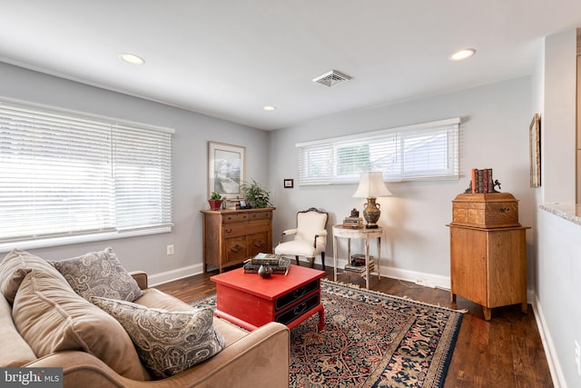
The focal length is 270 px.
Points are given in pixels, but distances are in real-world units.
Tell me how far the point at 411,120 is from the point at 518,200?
1.45 m

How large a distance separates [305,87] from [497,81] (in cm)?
206

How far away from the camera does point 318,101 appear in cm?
352

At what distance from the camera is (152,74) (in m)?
2.71

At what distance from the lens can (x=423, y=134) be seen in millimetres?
3379

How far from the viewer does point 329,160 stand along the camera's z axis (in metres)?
4.23

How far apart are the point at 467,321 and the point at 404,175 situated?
5.80 ft

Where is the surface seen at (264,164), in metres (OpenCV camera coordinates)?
(-0.48, -0.56, 5.02)

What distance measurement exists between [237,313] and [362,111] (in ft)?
10.2

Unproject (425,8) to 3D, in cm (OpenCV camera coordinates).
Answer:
(87, -120, 175)

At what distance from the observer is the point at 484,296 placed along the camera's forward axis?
2379 mm

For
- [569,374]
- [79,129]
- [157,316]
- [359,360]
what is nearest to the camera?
[157,316]

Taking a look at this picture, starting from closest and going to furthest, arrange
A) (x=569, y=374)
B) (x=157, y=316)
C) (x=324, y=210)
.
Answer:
(x=157, y=316) < (x=569, y=374) < (x=324, y=210)

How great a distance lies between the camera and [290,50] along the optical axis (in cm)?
225

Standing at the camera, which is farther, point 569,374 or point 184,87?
point 184,87

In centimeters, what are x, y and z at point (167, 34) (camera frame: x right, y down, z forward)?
(-92, -119, 202)

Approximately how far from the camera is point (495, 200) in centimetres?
243

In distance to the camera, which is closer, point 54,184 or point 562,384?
point 562,384

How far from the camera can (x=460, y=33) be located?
202cm

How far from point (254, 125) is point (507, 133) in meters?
3.49

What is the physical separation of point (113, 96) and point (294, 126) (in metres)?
2.63

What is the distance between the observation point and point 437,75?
2.78 meters

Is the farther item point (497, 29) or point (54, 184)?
point (54, 184)
